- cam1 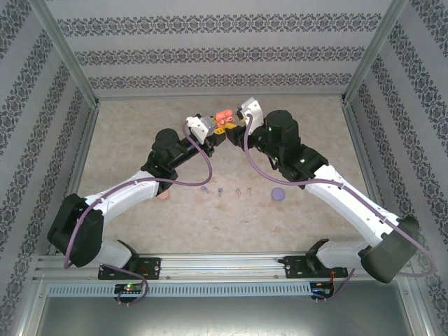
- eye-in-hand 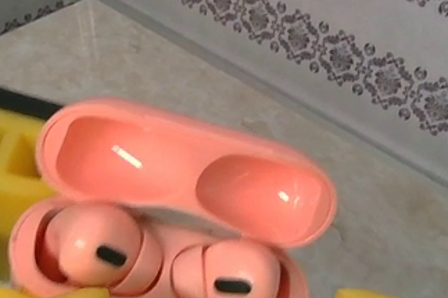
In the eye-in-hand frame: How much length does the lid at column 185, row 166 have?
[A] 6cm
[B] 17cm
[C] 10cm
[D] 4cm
[A]

